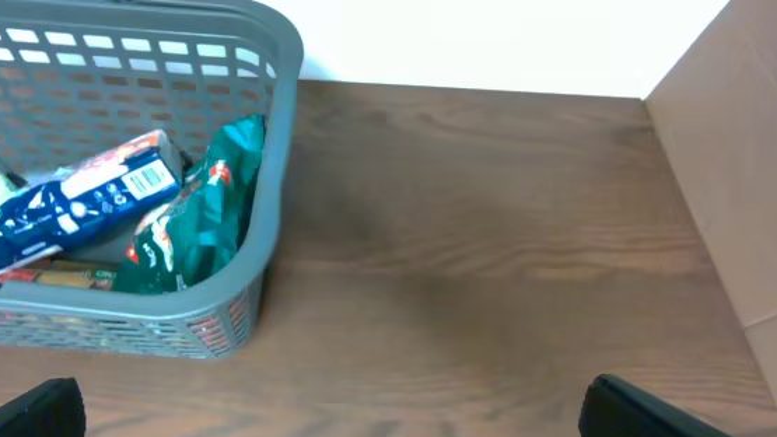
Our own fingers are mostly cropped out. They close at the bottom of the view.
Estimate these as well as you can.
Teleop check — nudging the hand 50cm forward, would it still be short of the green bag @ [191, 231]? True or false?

false

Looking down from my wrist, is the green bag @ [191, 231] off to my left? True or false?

true

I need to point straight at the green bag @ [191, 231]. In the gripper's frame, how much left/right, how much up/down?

left by 12.7cm / down by 7.5cm

